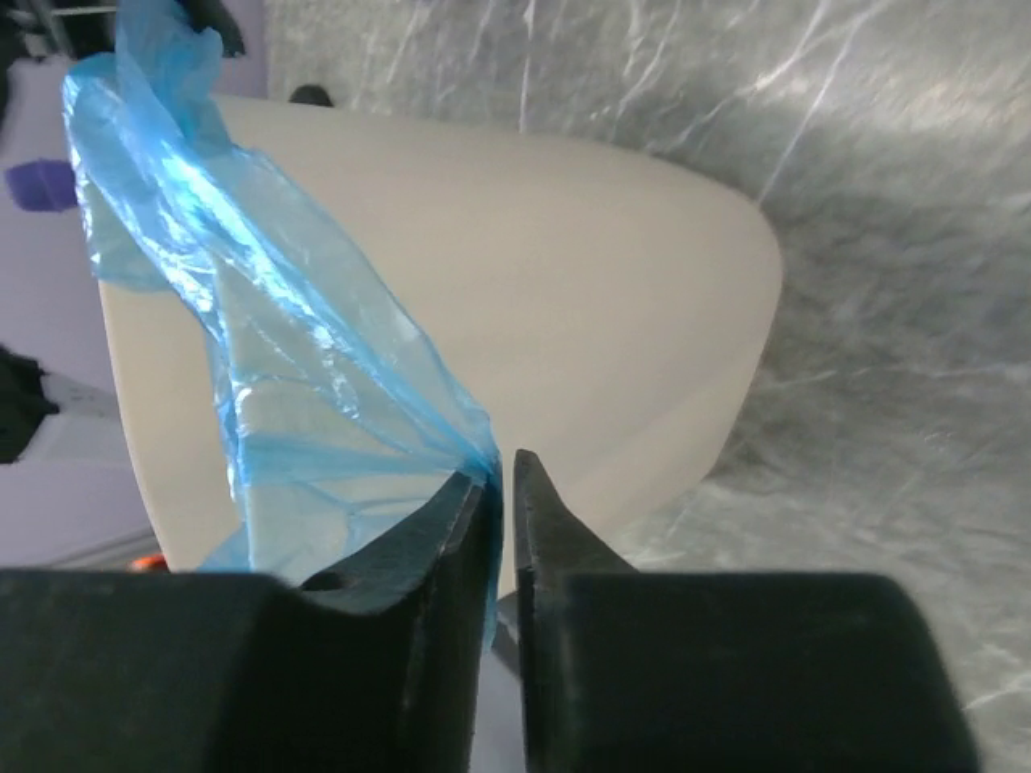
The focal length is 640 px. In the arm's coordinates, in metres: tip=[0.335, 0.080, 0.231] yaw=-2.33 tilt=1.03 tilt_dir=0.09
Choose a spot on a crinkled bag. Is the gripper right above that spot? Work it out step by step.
Crinkled bag: pixel (345, 417)
Where the gripper would land: (900, 343)
Error right in the image ≈ -0.034 m
Error up in the image ≈ 0.007 m (as if seen from straight overhead; perspective puts the point's pixel below the landing spot)
Image right, in the arm's axes = (cos(yaw), sin(yaw)) = (cos(-2.33), sin(-2.33)) = (-0.688, -0.725)
Image up, in the arm's axes = (-sin(yaw), cos(yaw)) = (0.725, -0.688)
Move = error right × image right + error up × image up = -0.034 × (-0.688, -0.725) + 0.007 × (0.725, -0.688) = (0.028, 0.020) m
Goal = tip + move = (0.335, 0.080) + (0.028, 0.020) = (0.363, 0.100) m
Length of the move = √(0.028² + 0.020²) = 0.034 m
Lined up (within 0.02 m)? 0.034 ≥ 0.02, so no
